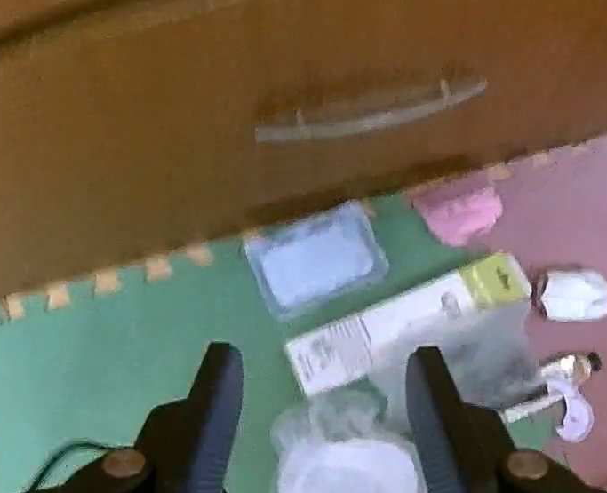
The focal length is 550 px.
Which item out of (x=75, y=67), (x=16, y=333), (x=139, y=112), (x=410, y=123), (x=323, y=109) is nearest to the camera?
(x=75, y=67)

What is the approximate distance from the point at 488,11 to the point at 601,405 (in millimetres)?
388

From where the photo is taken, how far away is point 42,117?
0.27m

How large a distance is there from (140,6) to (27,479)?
17.78 inches

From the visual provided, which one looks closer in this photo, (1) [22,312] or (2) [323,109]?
(2) [323,109]

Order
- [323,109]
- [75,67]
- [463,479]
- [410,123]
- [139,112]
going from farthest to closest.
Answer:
[410,123], [323,109], [139,112], [75,67], [463,479]

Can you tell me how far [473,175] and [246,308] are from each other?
0.27 meters

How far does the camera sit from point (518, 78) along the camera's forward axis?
0.36 meters

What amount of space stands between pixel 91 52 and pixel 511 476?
0.25 m

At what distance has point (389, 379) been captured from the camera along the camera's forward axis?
44.1 cm

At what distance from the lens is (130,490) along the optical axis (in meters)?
0.07

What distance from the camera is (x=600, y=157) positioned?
57.1cm

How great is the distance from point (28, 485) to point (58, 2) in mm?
450

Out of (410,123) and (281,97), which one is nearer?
(281,97)

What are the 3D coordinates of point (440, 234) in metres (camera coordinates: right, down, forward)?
(0.136, -0.012, 0.532)

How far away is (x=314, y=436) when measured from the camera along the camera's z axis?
0.41 metres

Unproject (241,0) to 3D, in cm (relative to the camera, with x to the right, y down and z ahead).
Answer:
(-3.1, -11.8, 24.3)

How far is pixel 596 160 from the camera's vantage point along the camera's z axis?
1.870 ft

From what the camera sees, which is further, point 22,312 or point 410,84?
point 22,312

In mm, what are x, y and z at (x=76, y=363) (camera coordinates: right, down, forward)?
(-224, 117, 500)

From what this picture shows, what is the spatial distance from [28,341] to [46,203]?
0.761 feet

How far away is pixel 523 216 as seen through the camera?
1.788 feet

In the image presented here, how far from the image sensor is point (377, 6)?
26.8 centimetres
